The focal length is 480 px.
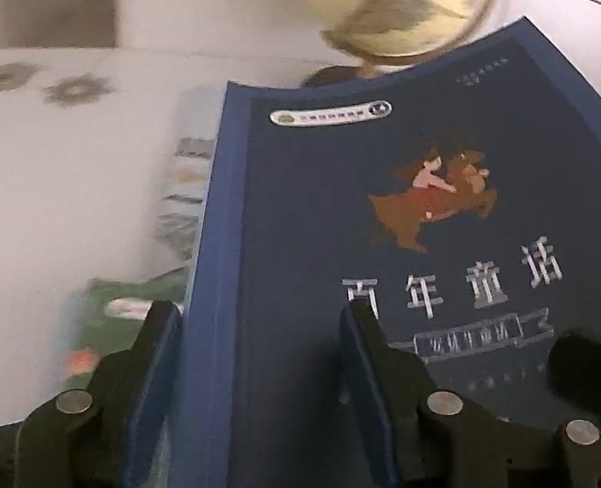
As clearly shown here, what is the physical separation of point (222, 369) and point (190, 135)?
1.126 feet

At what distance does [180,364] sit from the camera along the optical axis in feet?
0.383

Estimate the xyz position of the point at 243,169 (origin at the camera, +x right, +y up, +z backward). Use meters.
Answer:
(-0.021, 0.027, -0.173)

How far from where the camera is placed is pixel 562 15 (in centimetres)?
55.5

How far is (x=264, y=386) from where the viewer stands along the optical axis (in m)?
0.123

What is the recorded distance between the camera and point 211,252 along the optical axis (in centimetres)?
14.7

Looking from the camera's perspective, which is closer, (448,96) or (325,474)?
(325,474)

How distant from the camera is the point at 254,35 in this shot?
1.826ft

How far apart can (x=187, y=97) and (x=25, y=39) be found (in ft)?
7.971

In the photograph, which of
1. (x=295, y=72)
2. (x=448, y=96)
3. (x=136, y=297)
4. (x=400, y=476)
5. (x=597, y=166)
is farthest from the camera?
(x=295, y=72)

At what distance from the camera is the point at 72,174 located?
36.1cm

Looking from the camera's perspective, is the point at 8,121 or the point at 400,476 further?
the point at 8,121

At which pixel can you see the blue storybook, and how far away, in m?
(420, 293), 0.144 m

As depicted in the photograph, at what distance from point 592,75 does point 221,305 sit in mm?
752

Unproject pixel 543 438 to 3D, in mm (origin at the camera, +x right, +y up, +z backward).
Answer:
(47, -38, -78)

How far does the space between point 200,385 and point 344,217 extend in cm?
7.7

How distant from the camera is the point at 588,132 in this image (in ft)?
0.498

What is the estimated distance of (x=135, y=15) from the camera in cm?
52.3
